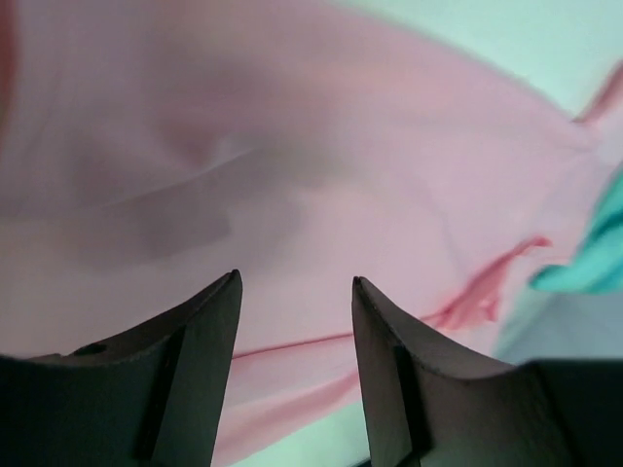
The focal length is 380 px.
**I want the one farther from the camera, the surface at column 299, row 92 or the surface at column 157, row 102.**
surface at column 299, row 92

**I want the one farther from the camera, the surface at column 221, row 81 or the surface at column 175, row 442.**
surface at column 221, row 81

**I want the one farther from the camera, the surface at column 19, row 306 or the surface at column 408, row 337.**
surface at column 19, row 306

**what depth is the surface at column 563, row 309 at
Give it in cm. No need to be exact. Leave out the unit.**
77

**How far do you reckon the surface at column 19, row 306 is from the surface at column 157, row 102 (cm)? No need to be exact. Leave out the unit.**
9

